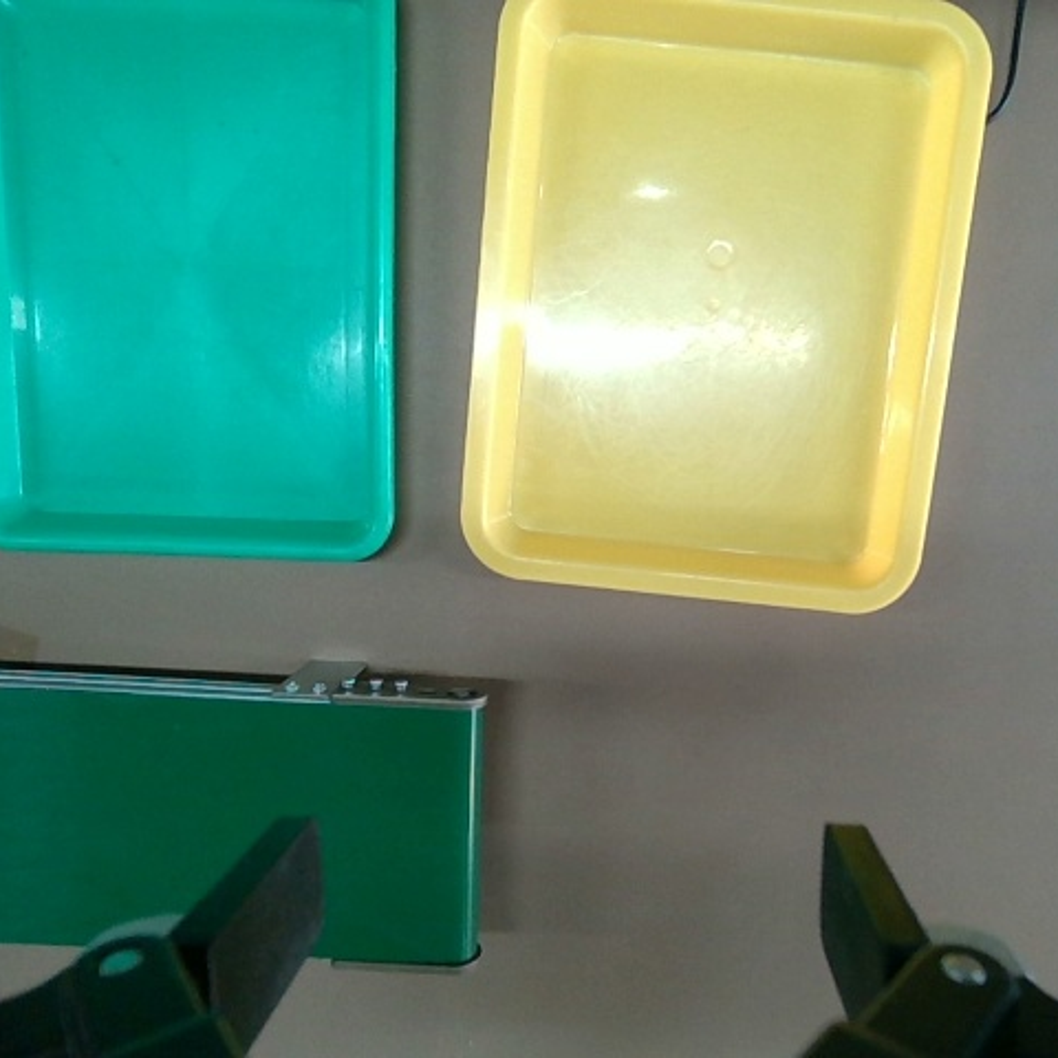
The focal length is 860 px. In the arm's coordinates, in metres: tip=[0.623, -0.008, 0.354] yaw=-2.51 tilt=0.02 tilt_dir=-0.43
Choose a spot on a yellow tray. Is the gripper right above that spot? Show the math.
Yellow tray: at (730, 181)
Spot straight below the gripper: (618, 581)
Error right in the picture ≈ 0.067 m
Error up in the picture ≈ 0.227 m
Picture right, in the arm's axes = (cos(yaw), sin(yaw)) = (cos(-2.51), sin(-2.51)) = (-0.807, -0.590)
Picture up, in the arm's axes = (-sin(yaw), cos(yaw)) = (0.590, -0.807)
Move = error right * picture right + error up * picture up = 0.067 * (-0.807, -0.590) + 0.227 * (0.590, -0.807) = (0.080, -0.223) m
Target = tip + move = (0.623, -0.008) + (0.080, -0.223) = (0.703, -0.231) m
Distance to move = sqrt(0.080^2 + (-0.223)^2) = 0.237 m
Lined up (within 0.02 m)? 0.237 >= 0.02, so no
